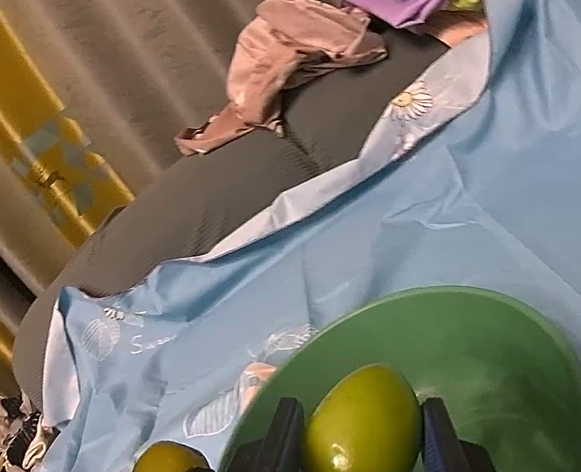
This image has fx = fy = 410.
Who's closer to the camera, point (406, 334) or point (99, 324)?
point (406, 334)
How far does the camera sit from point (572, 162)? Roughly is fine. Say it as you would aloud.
three hundred sixty-seven millimetres
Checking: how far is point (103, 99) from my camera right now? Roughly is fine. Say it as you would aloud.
nine hundred seventy-one millimetres
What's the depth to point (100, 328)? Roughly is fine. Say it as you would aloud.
six hundred forty-seven millimetres
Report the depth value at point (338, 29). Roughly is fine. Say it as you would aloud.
five hundred twenty-four millimetres
